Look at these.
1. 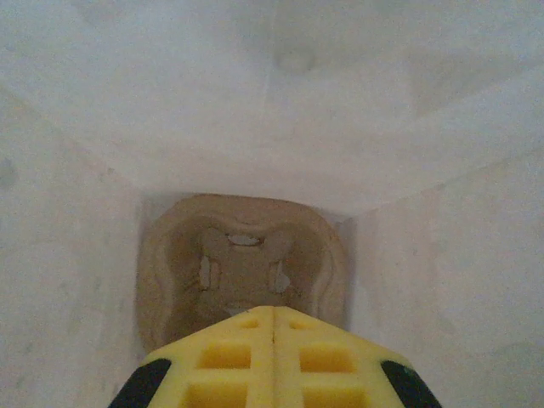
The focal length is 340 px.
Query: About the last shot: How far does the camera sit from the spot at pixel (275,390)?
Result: 55 mm
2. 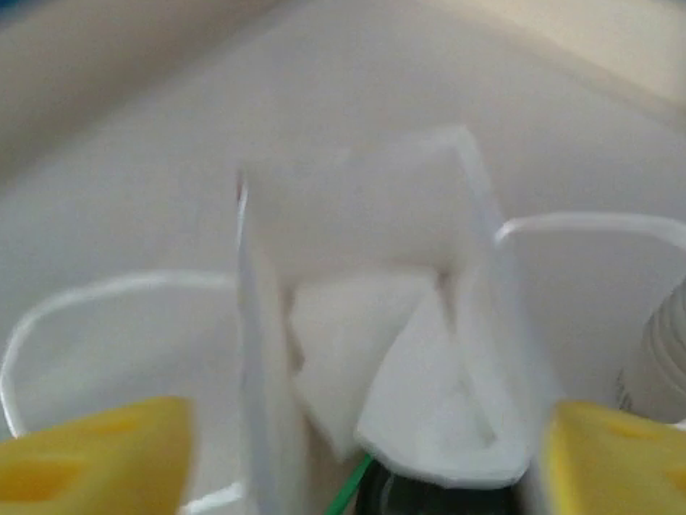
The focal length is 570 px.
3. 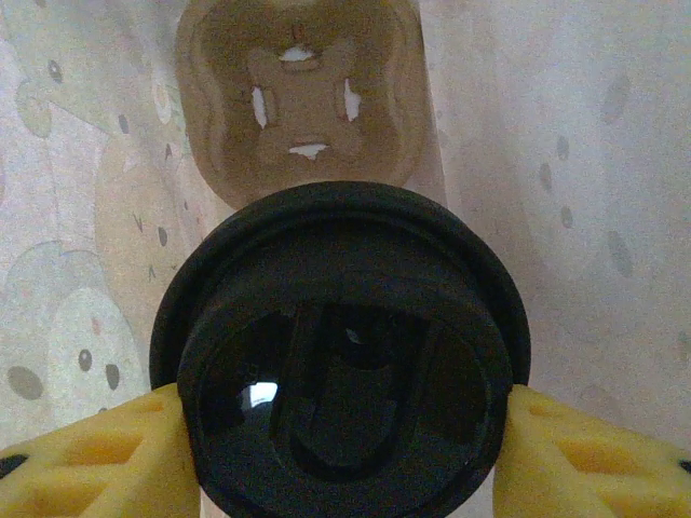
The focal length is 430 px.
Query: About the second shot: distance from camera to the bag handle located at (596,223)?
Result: 542 mm
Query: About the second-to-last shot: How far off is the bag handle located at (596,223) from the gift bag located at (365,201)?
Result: 338 mm
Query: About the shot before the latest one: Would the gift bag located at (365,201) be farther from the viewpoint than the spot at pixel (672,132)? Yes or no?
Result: no
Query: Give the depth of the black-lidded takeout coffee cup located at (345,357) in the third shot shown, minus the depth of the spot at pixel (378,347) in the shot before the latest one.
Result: -257 mm
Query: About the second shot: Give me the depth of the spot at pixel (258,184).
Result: 280 mm
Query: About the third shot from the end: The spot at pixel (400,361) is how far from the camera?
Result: 64 mm
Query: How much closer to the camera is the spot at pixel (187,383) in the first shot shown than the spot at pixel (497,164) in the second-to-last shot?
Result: 534 mm
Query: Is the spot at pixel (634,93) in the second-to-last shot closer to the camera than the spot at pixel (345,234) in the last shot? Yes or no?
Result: no
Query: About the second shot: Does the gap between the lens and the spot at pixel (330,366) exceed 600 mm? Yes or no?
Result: no
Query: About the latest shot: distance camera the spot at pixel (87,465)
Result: 65 mm
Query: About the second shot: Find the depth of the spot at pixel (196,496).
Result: 452 mm
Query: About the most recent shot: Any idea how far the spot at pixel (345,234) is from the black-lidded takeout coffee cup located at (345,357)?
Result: 23 mm
